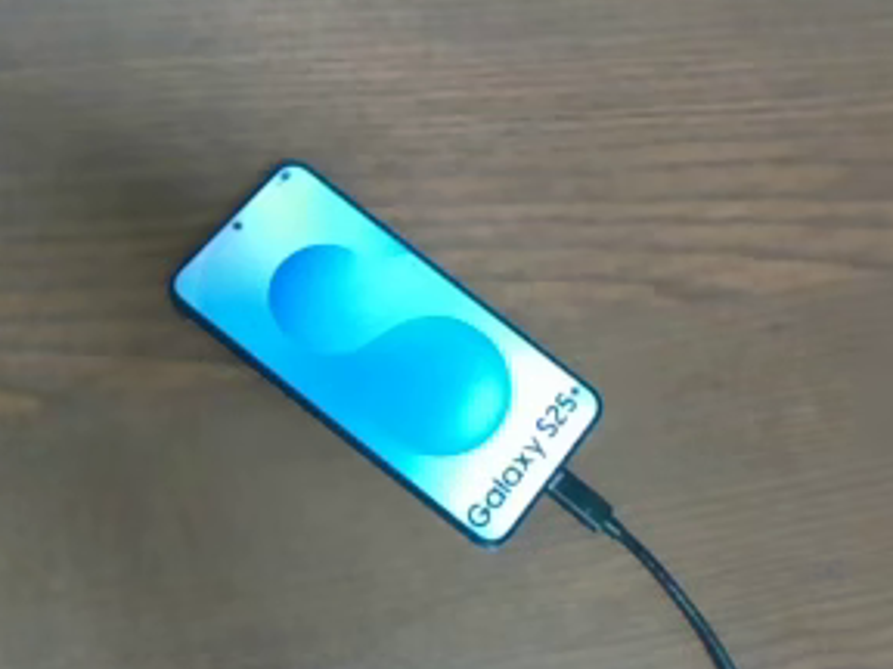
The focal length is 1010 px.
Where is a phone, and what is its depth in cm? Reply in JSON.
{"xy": [404, 360], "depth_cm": 37.6}
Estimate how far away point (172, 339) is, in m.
0.372
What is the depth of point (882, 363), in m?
0.422
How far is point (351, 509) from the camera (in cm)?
36.5
